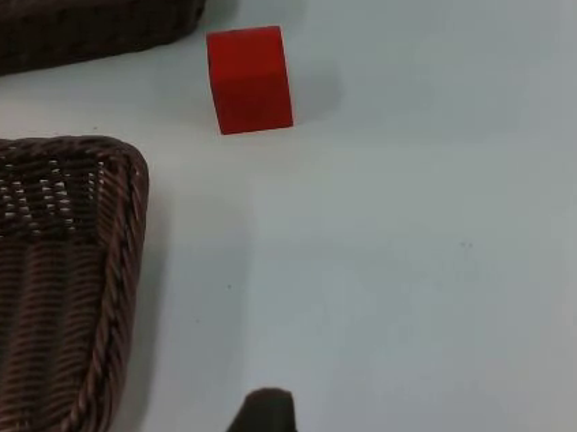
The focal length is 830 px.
Any idea how wide the red cube at 250,78 is (mm)? Roughly is fine.
48
